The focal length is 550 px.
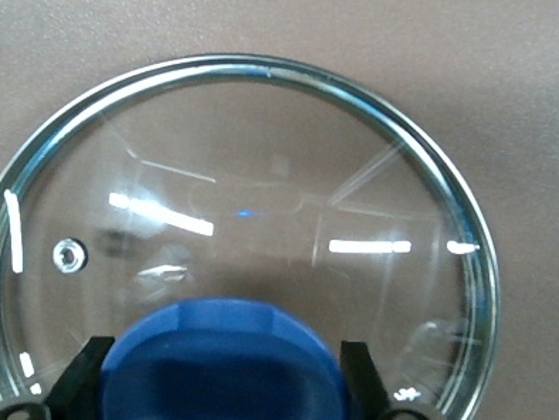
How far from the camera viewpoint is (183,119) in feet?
0.572

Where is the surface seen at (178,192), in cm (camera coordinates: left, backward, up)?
(3.3, -18.0, 0.6)

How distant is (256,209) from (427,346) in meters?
0.075

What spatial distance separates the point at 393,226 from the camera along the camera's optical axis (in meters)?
0.182

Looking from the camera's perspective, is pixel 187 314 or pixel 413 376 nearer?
pixel 187 314

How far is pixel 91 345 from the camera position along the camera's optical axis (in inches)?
5.88

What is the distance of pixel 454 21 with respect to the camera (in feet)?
0.546

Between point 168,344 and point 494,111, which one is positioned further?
point 494,111

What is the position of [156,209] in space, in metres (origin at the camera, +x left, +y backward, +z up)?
(0.041, -0.181, 0.000)

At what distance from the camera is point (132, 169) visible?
0.178m

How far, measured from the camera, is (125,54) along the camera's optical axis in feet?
0.558

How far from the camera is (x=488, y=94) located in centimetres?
17.1

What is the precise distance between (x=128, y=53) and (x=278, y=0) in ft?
0.164

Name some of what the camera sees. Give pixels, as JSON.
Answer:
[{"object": "glass lid", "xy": [229, 199]}]

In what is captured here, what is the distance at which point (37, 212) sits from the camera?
18.2 cm

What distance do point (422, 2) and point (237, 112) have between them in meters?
0.066

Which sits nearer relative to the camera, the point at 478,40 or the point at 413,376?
the point at 478,40

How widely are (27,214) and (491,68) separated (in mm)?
157
